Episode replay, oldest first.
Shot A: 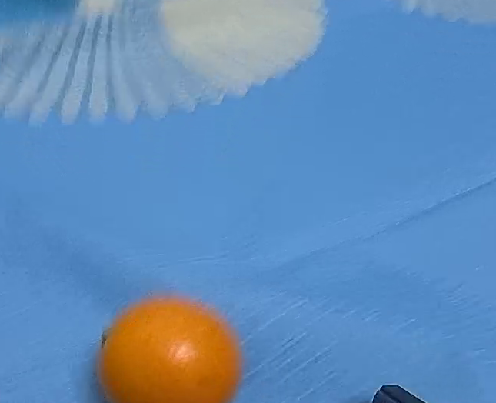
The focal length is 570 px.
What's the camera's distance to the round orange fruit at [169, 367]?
Approximately 13.9 cm.
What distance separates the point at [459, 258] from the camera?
Roughly 20.8 cm.
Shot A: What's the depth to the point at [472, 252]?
I'd say 21.0 cm.
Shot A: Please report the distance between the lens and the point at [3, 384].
That's 16.1 cm.
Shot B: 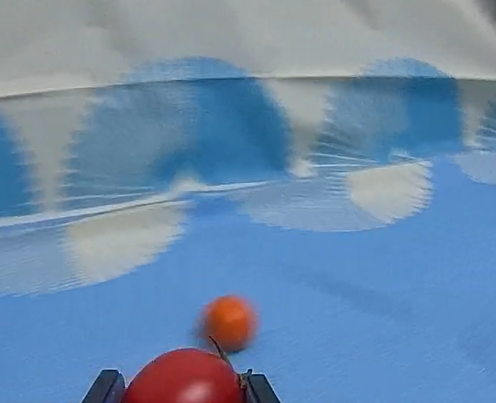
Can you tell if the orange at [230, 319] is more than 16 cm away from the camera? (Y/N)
Y.
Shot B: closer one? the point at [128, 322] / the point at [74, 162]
the point at [128, 322]
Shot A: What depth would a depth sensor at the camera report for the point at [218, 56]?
Estimated at 32.1 cm.
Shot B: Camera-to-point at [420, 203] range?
Roughly 61.6 cm from the viewpoint.
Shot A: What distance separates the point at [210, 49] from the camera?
Roughly 32.7 cm from the viewpoint.
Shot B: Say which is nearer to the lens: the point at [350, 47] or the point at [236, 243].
The point at [236, 243], I think.
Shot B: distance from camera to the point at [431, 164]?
71.8 cm.
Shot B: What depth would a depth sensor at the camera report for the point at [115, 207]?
60.2 cm.
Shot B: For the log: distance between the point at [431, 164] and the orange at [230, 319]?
About 43.2 cm apart.
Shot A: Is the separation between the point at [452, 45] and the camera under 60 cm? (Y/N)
Y.
